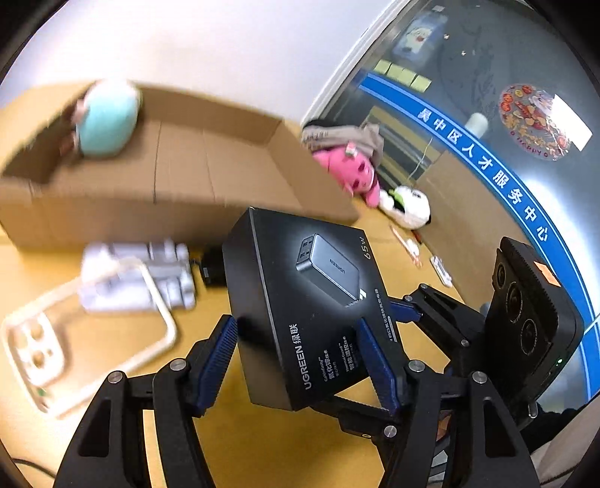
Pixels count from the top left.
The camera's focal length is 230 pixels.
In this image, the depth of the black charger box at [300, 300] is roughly 11.2 cm.
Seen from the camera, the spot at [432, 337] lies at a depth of 15.0 cm.
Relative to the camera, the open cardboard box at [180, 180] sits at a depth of 28.8 cm.
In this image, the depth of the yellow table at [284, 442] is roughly 14.9 cm.
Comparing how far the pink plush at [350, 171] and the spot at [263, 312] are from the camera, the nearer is the spot at [263, 312].
